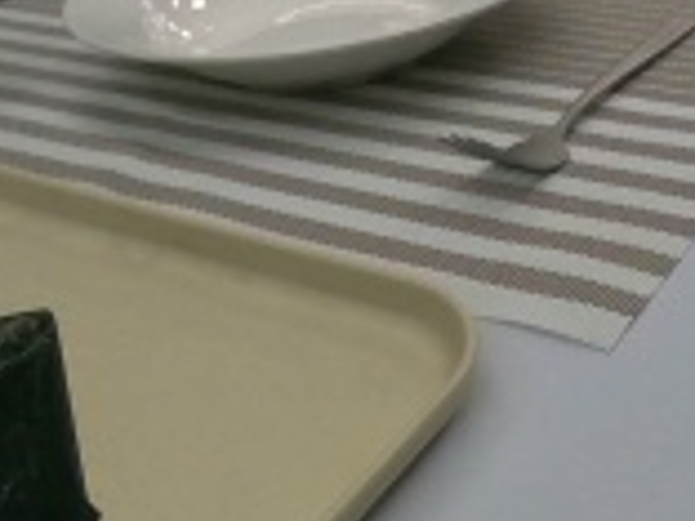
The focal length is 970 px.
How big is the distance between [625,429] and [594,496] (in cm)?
2.3

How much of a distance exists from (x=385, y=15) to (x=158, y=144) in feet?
0.45

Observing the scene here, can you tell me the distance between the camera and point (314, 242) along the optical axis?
0.31 metres

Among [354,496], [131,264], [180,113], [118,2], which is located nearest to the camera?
[354,496]

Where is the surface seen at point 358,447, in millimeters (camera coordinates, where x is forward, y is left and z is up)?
(222, -3, -43)

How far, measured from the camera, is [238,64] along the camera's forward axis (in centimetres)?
37.3

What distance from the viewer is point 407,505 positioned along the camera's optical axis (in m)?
0.21

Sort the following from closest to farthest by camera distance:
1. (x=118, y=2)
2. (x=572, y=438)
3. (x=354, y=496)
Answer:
(x=354, y=496) < (x=572, y=438) < (x=118, y=2)

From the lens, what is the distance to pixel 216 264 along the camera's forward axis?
298 millimetres

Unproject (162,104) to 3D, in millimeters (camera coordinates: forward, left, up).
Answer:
(427, 75, 64)

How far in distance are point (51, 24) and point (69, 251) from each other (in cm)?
26.0

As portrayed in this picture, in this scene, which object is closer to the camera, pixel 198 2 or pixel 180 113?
pixel 180 113

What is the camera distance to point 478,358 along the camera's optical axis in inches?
9.79

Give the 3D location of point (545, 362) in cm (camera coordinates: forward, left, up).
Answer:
(24.3, -5.1, -2.6)

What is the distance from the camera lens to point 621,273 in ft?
0.88

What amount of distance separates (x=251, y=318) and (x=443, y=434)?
72mm

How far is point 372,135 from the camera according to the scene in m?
0.37

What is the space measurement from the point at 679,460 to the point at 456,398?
0.171 feet

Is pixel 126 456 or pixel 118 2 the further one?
pixel 118 2

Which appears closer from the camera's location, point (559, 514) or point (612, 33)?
point (559, 514)

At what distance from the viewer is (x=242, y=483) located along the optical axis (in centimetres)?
21.8

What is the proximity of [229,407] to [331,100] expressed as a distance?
0.19m

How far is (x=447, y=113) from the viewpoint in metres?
0.38
